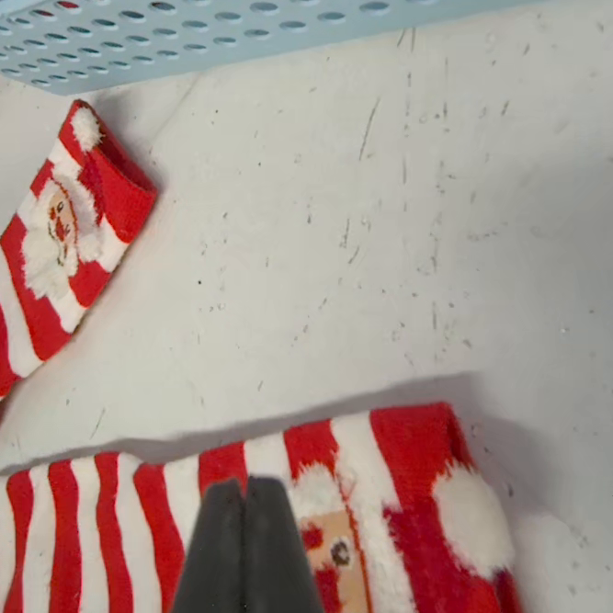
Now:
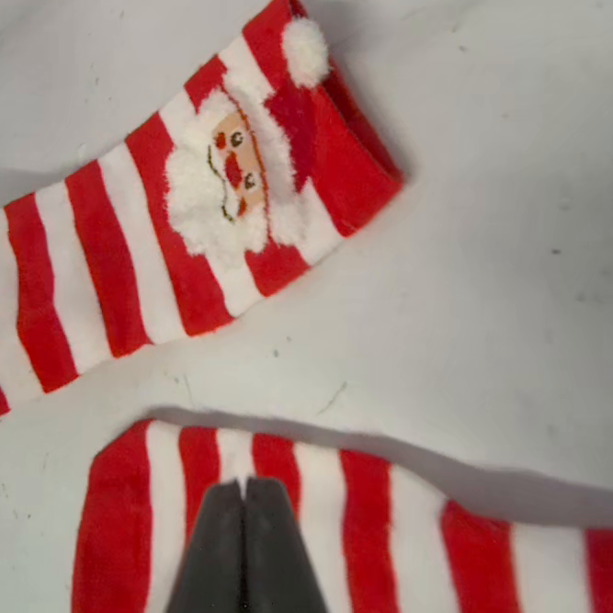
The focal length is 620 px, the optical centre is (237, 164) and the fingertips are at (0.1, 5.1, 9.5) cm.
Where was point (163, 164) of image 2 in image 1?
[20, 246]
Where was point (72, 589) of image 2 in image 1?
out of view
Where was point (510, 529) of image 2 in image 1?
[164, 467]
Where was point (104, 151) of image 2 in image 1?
out of view
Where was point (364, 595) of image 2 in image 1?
[109, 553]
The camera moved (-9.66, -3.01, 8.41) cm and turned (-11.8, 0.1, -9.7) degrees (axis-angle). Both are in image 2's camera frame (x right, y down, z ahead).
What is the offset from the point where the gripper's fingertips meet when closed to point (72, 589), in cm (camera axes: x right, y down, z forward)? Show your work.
Match in image 1: out of view, so can't triangulate
Estimated depth ≈ 21.2 cm
Right of the camera ≈ -5.7 cm
Down from the camera ≈ 13.6 cm
Offset = (right, down, depth) - fingertips = (-5.7, 13.6, 21.2) - (0.1, 5.1, 9.5) = (-5.8, 8.5, 11.7) cm
Between the fingers? no
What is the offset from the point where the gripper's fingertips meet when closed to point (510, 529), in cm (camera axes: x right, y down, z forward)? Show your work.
Match in image 1: (164, 467)
Lens distortion: small
Corrected for the turn = (164, 467) rotated by (11.8, -0.1, 9.7) degrees = (132, 307)
Disparity in x = 132 - 510 = -378 px
Pixels from centre = 132 - 237 = -105 px
Depth = (focal length * move right - pixels from centre * move ahead) / disparity = (620 * (-9.66) - (-105) * 8.41) / (-378) = (-5989.2 - (-883.05)) / (-378) = -5106.15 / (-378) = 13.5 cm
Right of the camera ≈ 6.0 cm
Down from the camera ≈ 7.5 cm
Offset = (right, down, depth) - fingertips = (6.0, 7.5, 13.5) - (0.1, 5.1, 9.5) = (5.9, 2.4, 4.0) cm
Between the fingers? no
